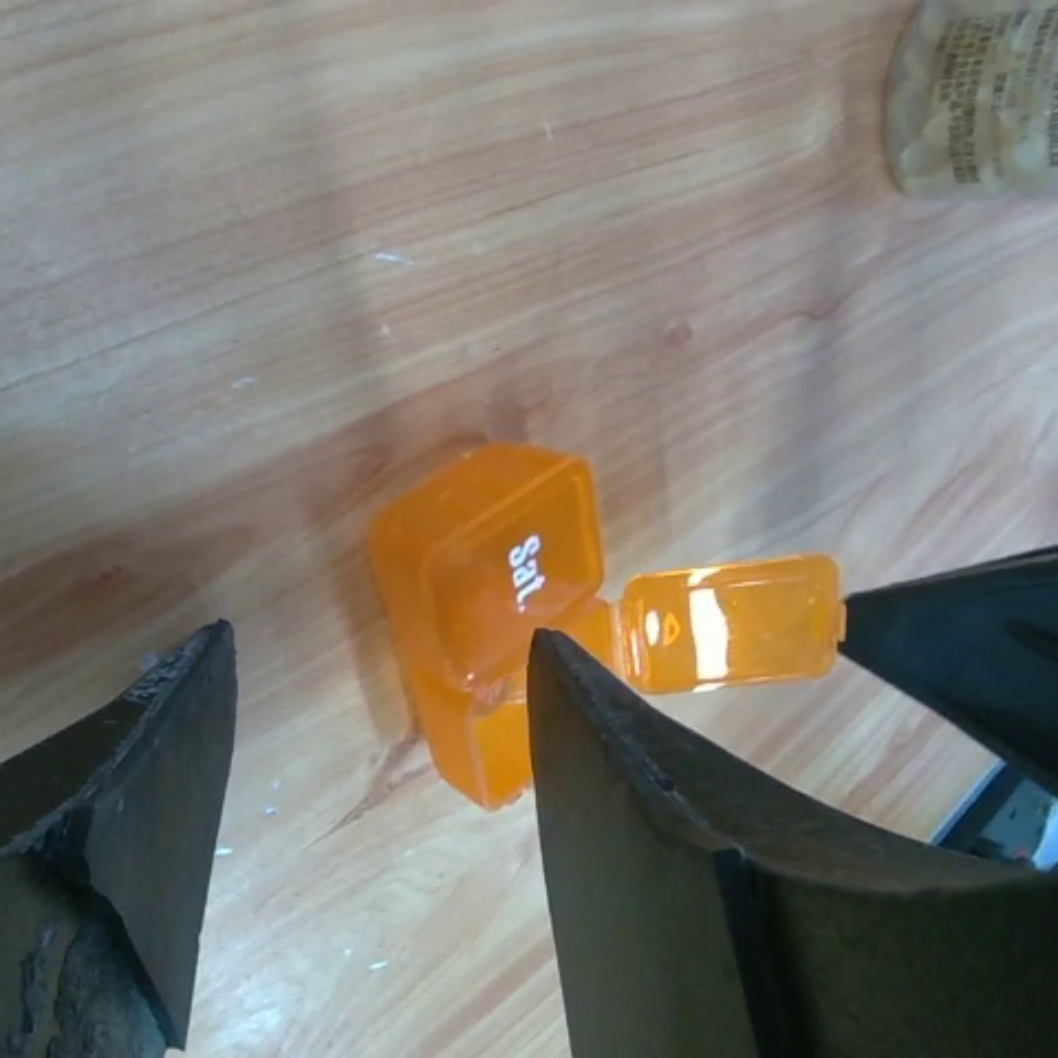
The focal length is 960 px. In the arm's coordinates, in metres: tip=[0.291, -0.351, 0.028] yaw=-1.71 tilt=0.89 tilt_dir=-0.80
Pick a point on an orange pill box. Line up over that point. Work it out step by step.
Orange pill box: pixel (486, 552)
Spot straight below the gripper: (314, 617)
Gap right in the picture ≈ 0.017 m
Gap up in the picture ≈ 0.015 m
Picture right, in the arm's axes = (cos(yaw), sin(yaw)) = (cos(-1.71), sin(-1.71)) = (-0.139, -0.990)
Picture up, in the arm's axes = (-sin(yaw), cos(yaw)) = (0.990, -0.139)
Move = gap right × picture right + gap up × picture up = 0.017 × (-0.139, -0.990) + 0.015 × (0.990, -0.139) = (0.012, -0.019) m
Goal = tip + move = (0.291, -0.351) + (0.012, -0.019) = (0.303, -0.370) m
Distance to move = √(0.012² + (-0.019)²) = 0.022 m
Lined up before moving (within 0.02 m)? 0.022 ≥ 0.02, so no
